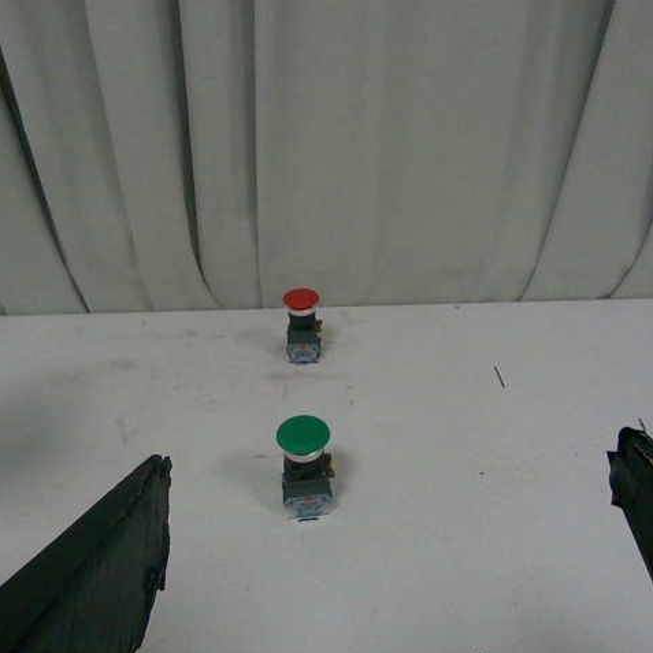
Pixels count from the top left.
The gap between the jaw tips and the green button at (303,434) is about 0.314 m.
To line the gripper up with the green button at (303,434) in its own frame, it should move 0.026 m to the left and 0.200 m down.
